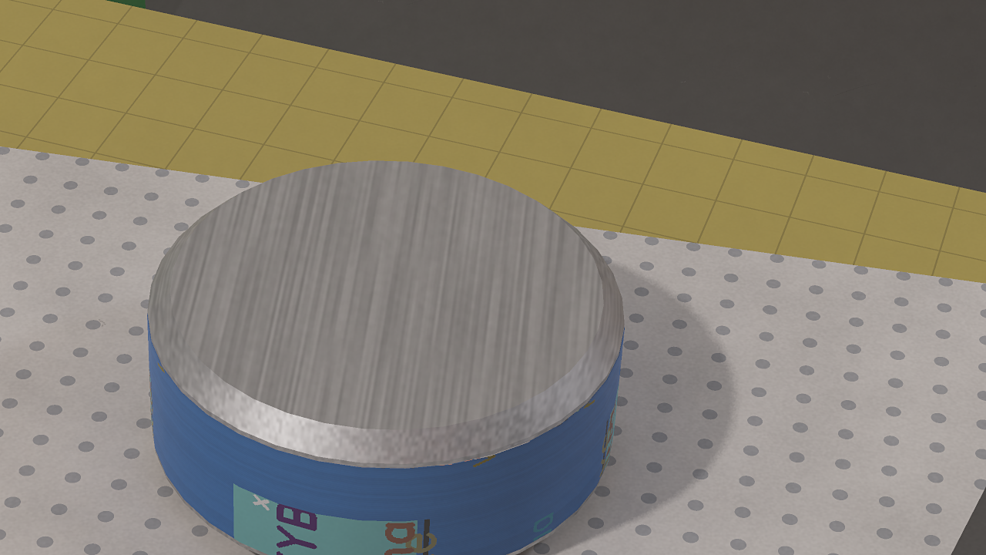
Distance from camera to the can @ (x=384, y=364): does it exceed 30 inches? No
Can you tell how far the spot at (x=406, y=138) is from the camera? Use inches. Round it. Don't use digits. Twenty-three inches
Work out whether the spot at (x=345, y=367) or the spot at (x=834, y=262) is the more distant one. The spot at (x=834, y=262)
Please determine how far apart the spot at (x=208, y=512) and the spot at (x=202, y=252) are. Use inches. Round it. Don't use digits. Two inches
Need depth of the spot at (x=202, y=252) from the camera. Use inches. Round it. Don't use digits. Nineteen inches
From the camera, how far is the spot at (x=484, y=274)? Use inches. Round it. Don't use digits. Nineteen inches
